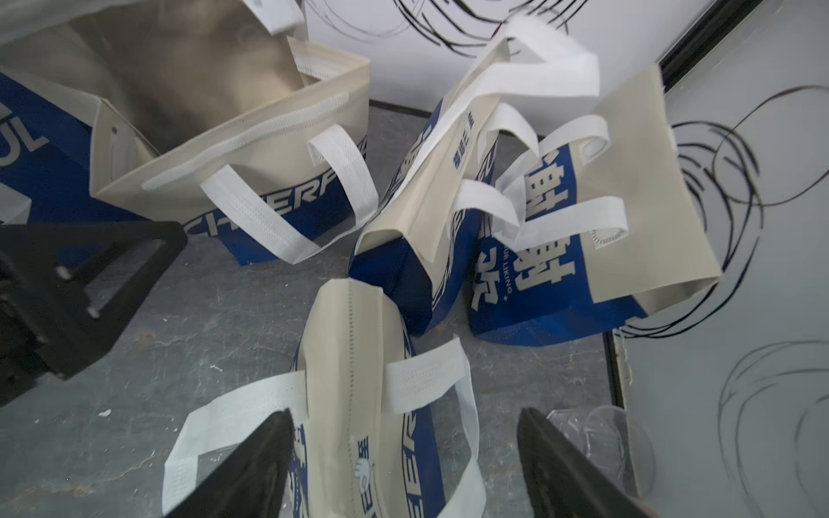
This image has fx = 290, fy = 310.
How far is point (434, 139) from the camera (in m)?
0.184
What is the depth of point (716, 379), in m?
0.344
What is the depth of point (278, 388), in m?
0.152
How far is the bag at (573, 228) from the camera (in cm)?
26.8
